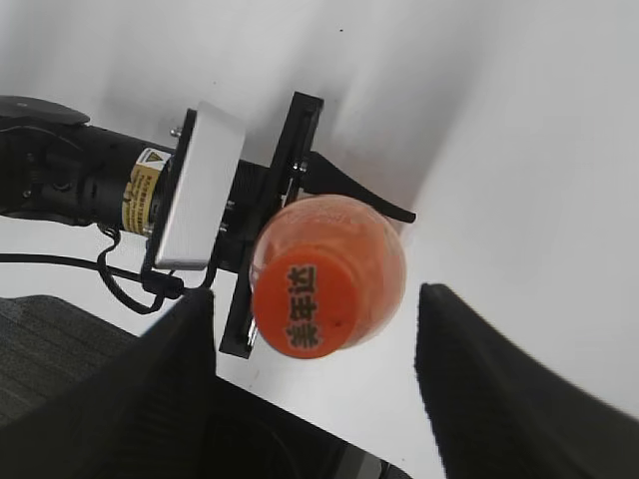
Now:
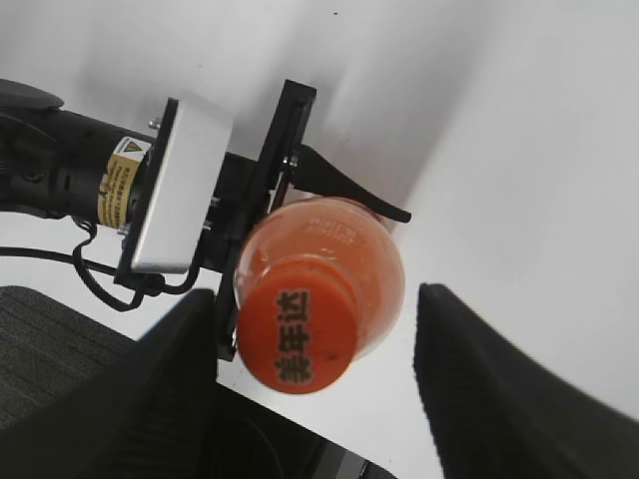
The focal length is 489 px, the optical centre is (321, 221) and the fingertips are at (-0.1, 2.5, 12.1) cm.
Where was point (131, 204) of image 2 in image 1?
[153, 209]
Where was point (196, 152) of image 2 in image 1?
[213, 156]
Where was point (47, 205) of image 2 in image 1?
[75, 213]
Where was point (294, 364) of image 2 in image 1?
[303, 331]
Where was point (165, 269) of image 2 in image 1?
[186, 265]
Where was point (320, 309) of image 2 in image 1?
[326, 282]
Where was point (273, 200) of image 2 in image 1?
[284, 203]
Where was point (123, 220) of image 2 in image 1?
[145, 224]
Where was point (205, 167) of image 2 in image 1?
[220, 171]
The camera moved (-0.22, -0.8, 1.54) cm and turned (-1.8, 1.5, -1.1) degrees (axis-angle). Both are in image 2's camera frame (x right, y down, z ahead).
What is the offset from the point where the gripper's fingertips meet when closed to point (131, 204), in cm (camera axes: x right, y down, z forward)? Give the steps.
Match in image 1: (153, 209)
Lens distortion: small
With the camera's turn undone = (153, 209) rotated by (1.8, -1.5, 1.1) degrees = (139, 190)
Parallax in y = 190 - 204 = -14 px
Pixels from centre = 190 - 221 = -31 px
Depth = (focal length × move down - pixels from centre × move ahead) / parallax = (489 × (-0.8) - (-31) × 1.54) / (-14) = (-391.2 - (-47.74)) / (-14) = -343.46 / (-14) = 24.5 cm
Right of the camera = (x - centre x) × depth / focal length = (131 - 321) × 24.5 / 489 = -9.5 cm
Down from the camera = (y - centre y) × depth / focal length = (204 - 221) × 24.5 / 489 = -0.9 cm
Offset = (right, down, depth) - fingertips = (-9.5, -0.9, 24.5) - (-0.1, 2.5, 12.1) = (-9.4, -3.4, 12.4) cm
Is that point where the fingertips would close? no
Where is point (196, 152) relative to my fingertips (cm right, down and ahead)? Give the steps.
Match in image 1: (213, 156)
Lens distortion: small
With the camera's turn undone = (213, 156) rotated by (1.8, -1.5, 1.1) degrees = (200, 138)
Parallax in y = 138 - 152 = -14 px
Pixels from centre = 138 - 221 = -83 px
Depth = (focal length × move down - pixels from centre × move ahead) / parallax = (489 × (-0.8) - (-83) × 1.54) / (-14) = (-391.2 - (-127.82)) / (-14) = -263.38 / (-14) = 18.8 cm
Right of the camera = (x - centre x) × depth / focal length = (196 - 321) × 18.8 / 489 = -4.8 cm
Down from the camera = (y - centre y) × depth / focal length = (152 - 221) × 18.8 / 489 = -2.7 cm
Offset = (right, down, depth) - fingertips = (-4.8, -2.7, 18.8) - (-0.1, 2.5, 12.1) = (-4.7, -5.2, 6.7) cm
Is that point where the fingertips would close? no
